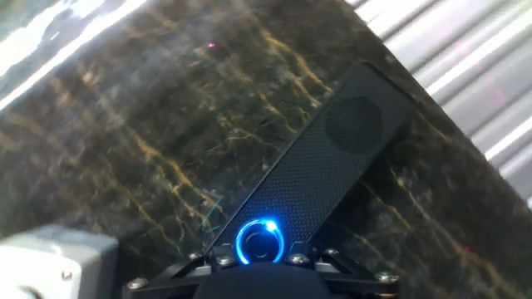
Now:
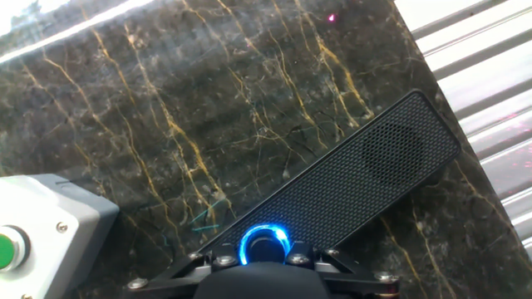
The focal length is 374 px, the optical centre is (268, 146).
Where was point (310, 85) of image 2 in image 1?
[267, 79]
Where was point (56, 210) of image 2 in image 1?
[58, 260]
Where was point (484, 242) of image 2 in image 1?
[464, 181]
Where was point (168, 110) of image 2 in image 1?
[140, 136]
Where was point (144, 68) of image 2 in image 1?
[106, 102]
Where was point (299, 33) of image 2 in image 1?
[245, 32]
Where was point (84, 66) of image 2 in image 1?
[49, 115]
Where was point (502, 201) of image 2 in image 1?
[471, 139]
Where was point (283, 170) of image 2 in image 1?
[262, 164]
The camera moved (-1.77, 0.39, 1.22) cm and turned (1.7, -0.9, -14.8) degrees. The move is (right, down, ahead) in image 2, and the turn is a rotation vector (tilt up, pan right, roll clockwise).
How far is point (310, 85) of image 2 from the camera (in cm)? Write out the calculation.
Match in image 1: (267, 79)
Lens distortion: small
Corrected for the turn = (267, 79) rotated by (-1.7, 0.9, 14.8) degrees = (288, 93)
Disparity in x = 288 - 310 = -22 px
Pixels from centre = 288 - 268 = 20 px
Depth = (focal length × move right - pixels from centre × move ahead) / disparity = (374 × (-1.77) - 20 × 1.22) / (-22) = (-661.98 - 24.4) / (-22) = -686.38 / (-22) = 31.2 cm
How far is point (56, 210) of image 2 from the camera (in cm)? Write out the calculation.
Match in image 1: (58, 260)
Lens distortion: small
Corrected for the turn = (58, 260) rotated by (-1.7, 0.9, 14.8) degrees = (41, 214)
Disparity in x = 41 - 56 = -15 px
Pixels from centre = 41 - 268 = -227 px
Depth = (focal length × move right - pixels from centre × move ahead) / disparity = (374 × (-1.77) - (-227) × 1.22) / (-15) = (-661.98 - (-276.94)) / (-15) = -385.04 / (-15) = 25.7 cm
